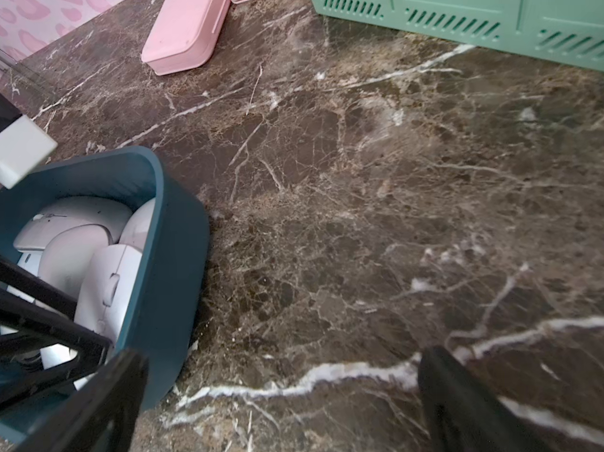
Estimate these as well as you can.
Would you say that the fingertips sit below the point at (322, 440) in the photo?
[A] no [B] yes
A
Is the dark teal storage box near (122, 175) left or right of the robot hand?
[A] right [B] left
B
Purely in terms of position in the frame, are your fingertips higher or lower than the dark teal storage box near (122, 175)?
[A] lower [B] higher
A
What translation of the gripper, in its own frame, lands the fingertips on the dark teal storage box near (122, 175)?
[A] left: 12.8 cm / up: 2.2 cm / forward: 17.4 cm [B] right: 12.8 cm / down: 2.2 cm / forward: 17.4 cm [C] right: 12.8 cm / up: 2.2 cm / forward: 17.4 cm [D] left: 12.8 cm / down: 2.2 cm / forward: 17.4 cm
D
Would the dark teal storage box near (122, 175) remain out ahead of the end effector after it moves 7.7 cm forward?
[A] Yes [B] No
A
